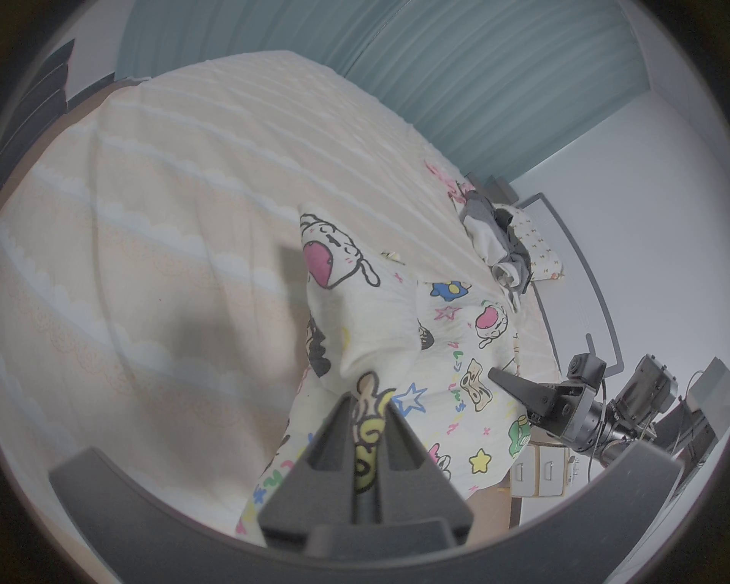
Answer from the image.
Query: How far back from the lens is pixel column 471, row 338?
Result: 16.5 cm.
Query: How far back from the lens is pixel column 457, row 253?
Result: 39.5 cm.
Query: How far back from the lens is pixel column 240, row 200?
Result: 14.8 cm.
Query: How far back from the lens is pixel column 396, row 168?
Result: 39.4 cm.
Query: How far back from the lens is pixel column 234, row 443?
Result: 8.1 cm.
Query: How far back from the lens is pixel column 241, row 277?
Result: 12.7 cm.
